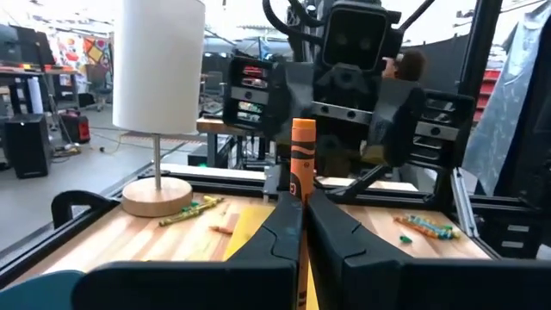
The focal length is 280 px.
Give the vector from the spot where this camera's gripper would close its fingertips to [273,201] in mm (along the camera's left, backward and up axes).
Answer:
(19, -556, -87)

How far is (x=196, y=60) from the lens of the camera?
51.5 centimetres

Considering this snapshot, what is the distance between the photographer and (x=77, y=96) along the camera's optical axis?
5032 mm

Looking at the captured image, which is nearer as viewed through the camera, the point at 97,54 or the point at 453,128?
the point at 453,128

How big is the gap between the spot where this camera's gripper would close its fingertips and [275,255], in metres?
0.05

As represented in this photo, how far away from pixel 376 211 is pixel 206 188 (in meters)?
0.41

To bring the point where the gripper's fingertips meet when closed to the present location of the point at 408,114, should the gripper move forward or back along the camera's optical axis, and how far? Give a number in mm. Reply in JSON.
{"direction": "forward", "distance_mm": 87}

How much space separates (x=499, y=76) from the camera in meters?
2.37

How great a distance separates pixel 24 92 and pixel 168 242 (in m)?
4.32

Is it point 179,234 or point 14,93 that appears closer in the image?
point 179,234

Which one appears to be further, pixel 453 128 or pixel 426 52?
pixel 426 52

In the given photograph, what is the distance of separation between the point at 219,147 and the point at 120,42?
1566 millimetres

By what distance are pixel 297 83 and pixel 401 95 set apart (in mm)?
74

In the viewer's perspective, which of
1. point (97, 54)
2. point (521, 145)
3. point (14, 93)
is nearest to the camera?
point (521, 145)

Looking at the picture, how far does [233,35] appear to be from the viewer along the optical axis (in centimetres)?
503.7

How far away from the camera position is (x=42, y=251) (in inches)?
16.53

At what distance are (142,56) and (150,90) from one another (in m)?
0.06

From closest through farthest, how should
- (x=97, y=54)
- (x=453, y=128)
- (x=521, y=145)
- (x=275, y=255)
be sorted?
(x=275, y=255) → (x=453, y=128) → (x=521, y=145) → (x=97, y=54)

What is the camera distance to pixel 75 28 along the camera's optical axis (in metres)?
4.91

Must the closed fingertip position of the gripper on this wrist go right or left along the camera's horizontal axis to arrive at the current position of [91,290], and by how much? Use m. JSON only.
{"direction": "left", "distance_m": 0.033}

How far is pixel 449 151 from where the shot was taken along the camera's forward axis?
20.2cm

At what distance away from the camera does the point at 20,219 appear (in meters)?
2.15

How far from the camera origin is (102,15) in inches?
198.40

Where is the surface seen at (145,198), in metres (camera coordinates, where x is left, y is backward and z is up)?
(0.268, -0.563, -0.084)

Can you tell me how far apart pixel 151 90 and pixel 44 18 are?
6.01 meters

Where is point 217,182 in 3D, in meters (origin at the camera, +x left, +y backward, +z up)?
(0.157, -0.730, -0.065)

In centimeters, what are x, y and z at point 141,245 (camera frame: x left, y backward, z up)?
(22.9, -46.6, -14.9)
